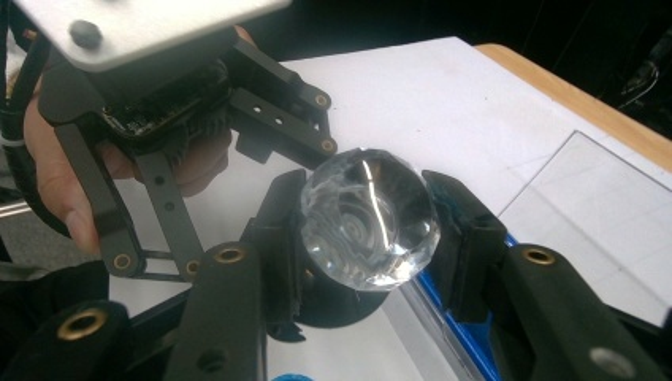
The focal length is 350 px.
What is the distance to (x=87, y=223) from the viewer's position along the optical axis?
0.12m

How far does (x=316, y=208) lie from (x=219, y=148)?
104mm

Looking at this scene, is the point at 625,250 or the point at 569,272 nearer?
the point at 569,272

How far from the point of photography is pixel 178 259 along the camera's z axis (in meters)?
0.12

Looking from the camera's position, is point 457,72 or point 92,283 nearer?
point 92,283

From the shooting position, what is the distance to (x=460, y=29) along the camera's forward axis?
1291 millimetres

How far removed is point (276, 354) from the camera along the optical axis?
20.1 cm

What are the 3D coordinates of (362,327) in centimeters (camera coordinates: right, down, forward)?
(1.7, 8.6, 21.5)

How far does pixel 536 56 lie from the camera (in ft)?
4.14

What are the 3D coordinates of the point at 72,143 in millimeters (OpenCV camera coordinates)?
(-89, -16, 115)

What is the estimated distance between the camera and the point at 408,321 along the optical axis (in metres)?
0.22

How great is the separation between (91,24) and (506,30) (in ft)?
5.04

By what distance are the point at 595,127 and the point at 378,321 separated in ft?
1.16

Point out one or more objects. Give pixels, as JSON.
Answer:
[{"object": "clear faceted knob", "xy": [368, 218]}]

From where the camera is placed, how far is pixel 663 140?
0.41 metres

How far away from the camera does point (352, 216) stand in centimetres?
8.4

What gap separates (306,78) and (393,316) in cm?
31.3

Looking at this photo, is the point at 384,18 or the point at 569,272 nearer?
the point at 569,272
